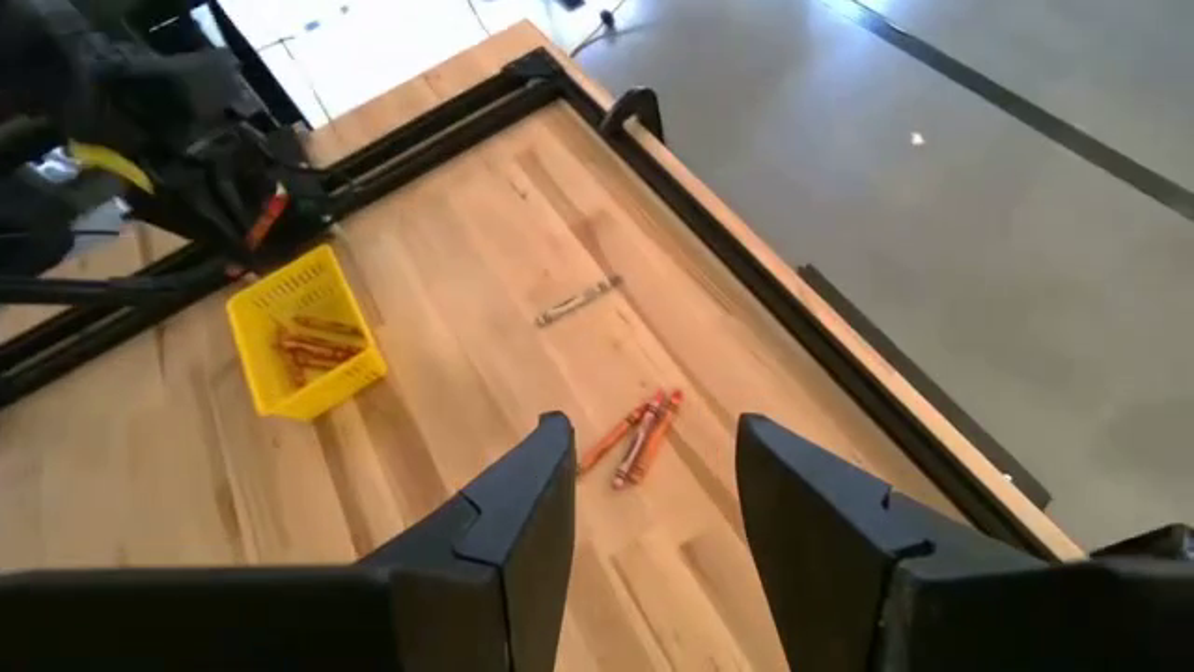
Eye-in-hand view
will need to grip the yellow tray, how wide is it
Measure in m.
0.121 m
